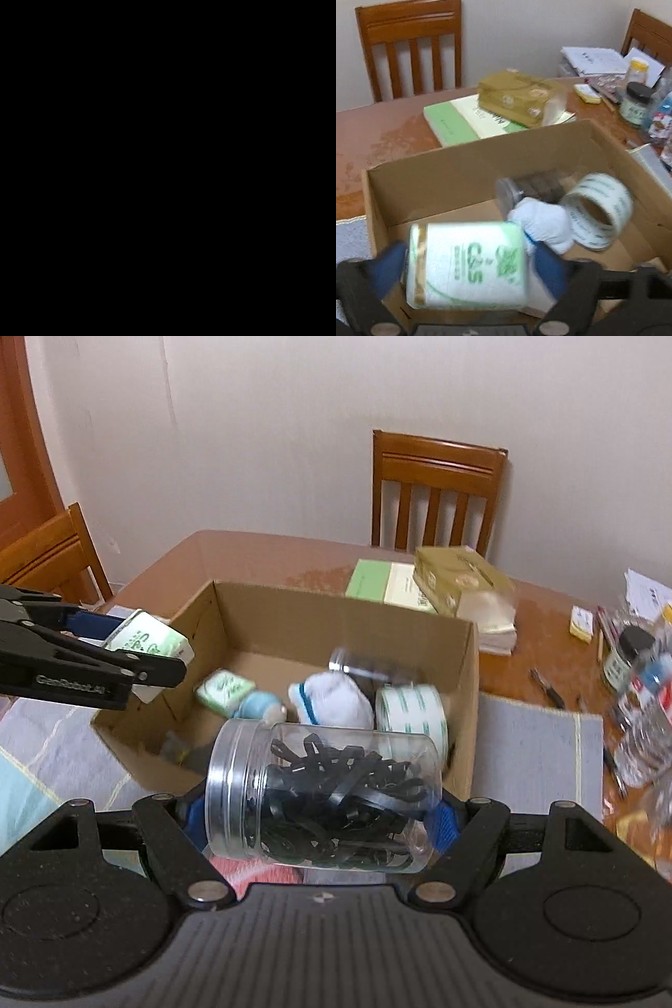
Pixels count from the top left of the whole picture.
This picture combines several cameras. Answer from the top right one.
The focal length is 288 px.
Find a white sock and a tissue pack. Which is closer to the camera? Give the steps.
White sock: pixel (544, 225), depth ≈ 29.6 cm
Tissue pack: pixel (469, 265), depth ≈ 13.3 cm
Compare the depths: 13.3 < 29.6
Answer: tissue pack
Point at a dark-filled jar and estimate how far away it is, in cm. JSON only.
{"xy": [529, 188], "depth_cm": 34.4}
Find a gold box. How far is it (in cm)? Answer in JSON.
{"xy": [519, 96], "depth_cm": 44.0}
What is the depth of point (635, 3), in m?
1.076
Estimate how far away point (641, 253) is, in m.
0.303
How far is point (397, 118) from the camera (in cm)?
53.2
